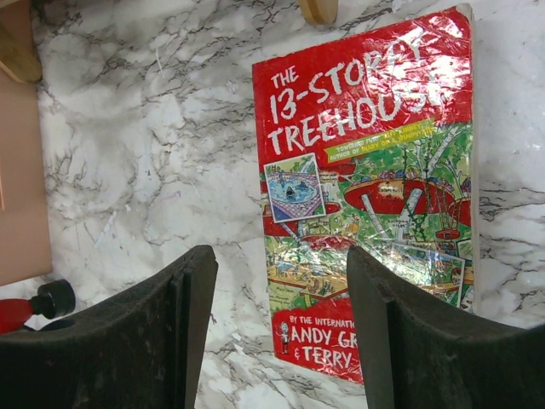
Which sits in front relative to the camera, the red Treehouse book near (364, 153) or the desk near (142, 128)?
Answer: The red Treehouse book.
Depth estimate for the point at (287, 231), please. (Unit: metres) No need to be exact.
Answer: 0.24 metres.
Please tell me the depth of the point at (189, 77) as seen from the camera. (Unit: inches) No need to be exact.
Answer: 11 inches.
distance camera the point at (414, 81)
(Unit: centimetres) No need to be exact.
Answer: 18 centimetres.
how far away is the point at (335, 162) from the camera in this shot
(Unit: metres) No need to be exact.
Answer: 0.21 metres.
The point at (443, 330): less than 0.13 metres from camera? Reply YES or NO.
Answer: YES.
